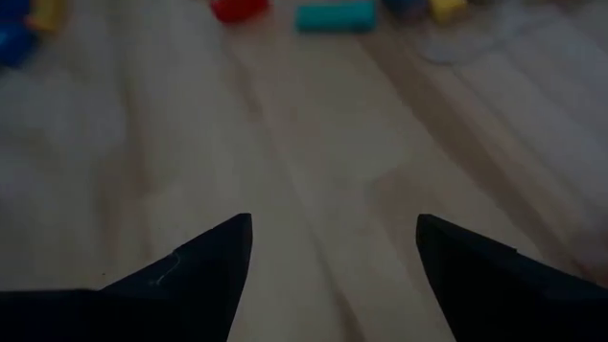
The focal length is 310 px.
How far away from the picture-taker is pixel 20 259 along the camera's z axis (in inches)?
11.82

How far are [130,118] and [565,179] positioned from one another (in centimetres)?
38.7

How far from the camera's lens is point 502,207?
205 millimetres

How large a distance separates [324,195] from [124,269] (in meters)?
0.183

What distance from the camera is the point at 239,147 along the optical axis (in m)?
0.282

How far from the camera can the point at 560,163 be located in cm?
20.6

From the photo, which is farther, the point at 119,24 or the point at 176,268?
the point at 119,24

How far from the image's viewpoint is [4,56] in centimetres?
42.0

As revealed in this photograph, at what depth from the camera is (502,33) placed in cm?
25.4

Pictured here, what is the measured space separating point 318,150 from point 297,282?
0.342 feet

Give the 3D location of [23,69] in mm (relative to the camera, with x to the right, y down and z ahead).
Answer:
(-385, -140, 429)

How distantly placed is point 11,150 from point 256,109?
0.312 metres

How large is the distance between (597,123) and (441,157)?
104 millimetres

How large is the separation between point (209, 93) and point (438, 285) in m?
0.286

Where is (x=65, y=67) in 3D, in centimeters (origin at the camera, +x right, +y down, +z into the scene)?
(-30.9, -13.4, 40.4)

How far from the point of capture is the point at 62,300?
0.035 meters

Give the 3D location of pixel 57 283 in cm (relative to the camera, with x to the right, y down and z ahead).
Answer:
(-22.2, 10.1, 27.8)

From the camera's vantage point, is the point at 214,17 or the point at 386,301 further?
the point at 214,17

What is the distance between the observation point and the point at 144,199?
11.33 inches

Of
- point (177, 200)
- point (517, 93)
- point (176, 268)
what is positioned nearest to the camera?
point (176, 268)

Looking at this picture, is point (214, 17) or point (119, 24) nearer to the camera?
point (214, 17)

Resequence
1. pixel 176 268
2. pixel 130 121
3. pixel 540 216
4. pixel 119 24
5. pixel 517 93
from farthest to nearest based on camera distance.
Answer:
pixel 119 24, pixel 130 121, pixel 517 93, pixel 540 216, pixel 176 268

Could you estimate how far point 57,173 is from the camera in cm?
33.2
